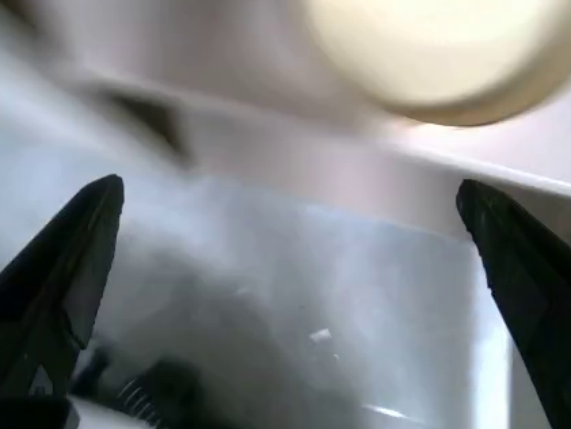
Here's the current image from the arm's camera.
[INFO] the spot at pixel [244, 72] or the spot at pixel [67, 163] farther away: The spot at pixel [67, 163].
[INFO] true distance the spot at pixel [67, 163] to the spot at pixel [551, 135]: 26.3 in.
[INFO] real distance the spot at pixel [271, 306] to the spot at pixel [270, 91]: 17.3 in.
[INFO] the spot at pixel [551, 135] depth: 10.0 in.
[INFO] distance camera to the spot at pixel [431, 318]: 25.3 in.
[INFO] the spot at pixel [431, 318] to the spot at pixel [380, 293] straight line: 3.0 in.
[INFO] measured depth of the spot at pixel [380, 293]: 25.6 in.
[INFO] the spot at pixel [270, 91] vs the spot at pixel [271, 306] farther: The spot at pixel [271, 306].
